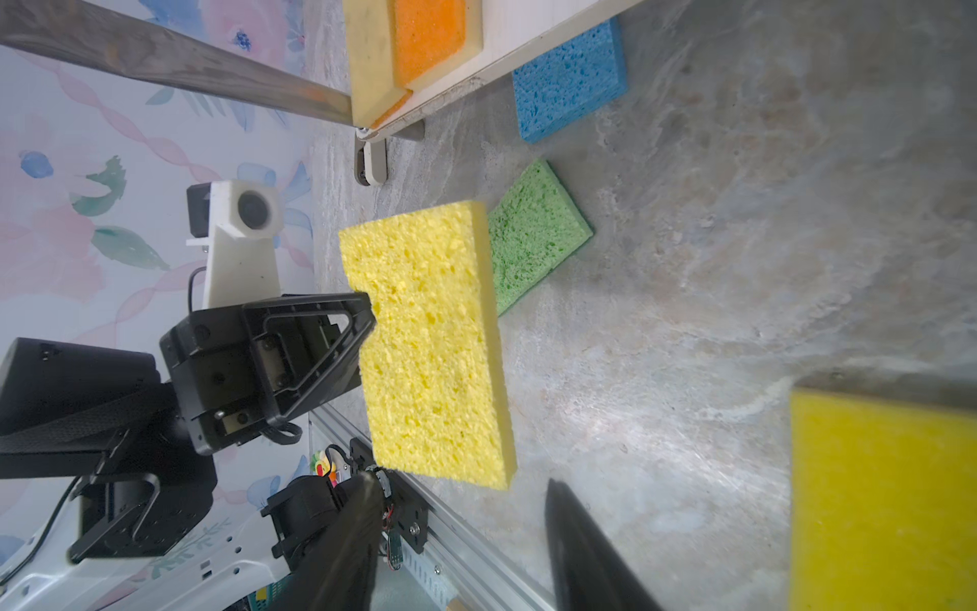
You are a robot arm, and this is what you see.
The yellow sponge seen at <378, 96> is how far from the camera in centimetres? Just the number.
27.8
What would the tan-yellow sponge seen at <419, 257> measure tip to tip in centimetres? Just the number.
12.2
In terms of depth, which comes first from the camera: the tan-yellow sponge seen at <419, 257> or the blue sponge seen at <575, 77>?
tan-yellow sponge
